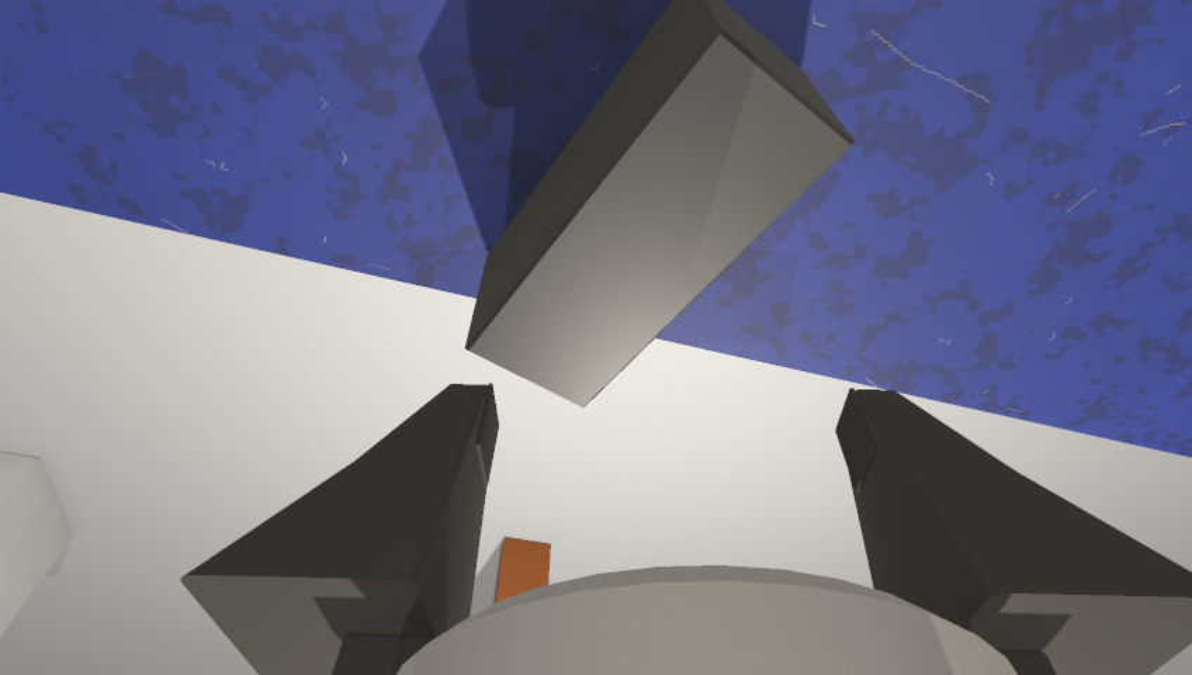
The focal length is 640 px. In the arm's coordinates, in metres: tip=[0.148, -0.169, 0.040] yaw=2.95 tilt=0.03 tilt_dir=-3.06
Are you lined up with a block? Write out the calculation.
Block: pixel (651, 200)
Where the gripper would land: (651, 263)
Offset right in the image ~ 0.000 m
Offset up in the image ~ 0.017 m
Image right, in the arm's axes = (cos(yaw), sin(yaw)) = (cos(2.95), sin(2.95)) = (-0.982, 0.190)
Image up, in the arm's axes = (-sin(yaw), cos(yaw)) = (-0.190, -0.982)
Move = offset right * image right + offset up * image up = 0.000 * (-0.982, 0.190) + 0.017 * (-0.190, -0.982) = (-0.003, -0.017) m
Target = tip + move = (0.148, -0.169) + (-0.003, -0.017) = (0.145, -0.186) m
Length of the move = sqrt((-0.003)**2 + (-0.017)**2) = 0.017 m
Lined up (within 0.02 m)? 0.017 < 0.02, so yes
